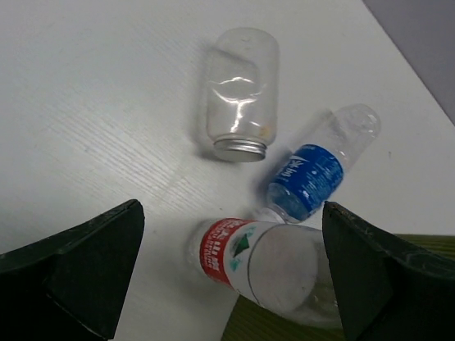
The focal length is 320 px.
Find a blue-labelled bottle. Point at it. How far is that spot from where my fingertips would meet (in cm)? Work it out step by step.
Where the fingertips would meet: pixel (231, 208), depth ≈ 14.9 cm
Blue-labelled bottle: pixel (311, 175), depth ≈ 34.4 cm
Forward = object depth − fingertip depth = 34.4 − 14.9 = 19.5 cm
Right of the fingertips ≈ 7.8 cm
Down from the fingertips ≈ -1.3 cm
Total distance = √(forward² + right² + down²) = √(19.5² + 7.8² + (-1.3)²) = 21.0 cm
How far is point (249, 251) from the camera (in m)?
0.229
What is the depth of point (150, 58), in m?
0.327
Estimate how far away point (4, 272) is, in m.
0.065
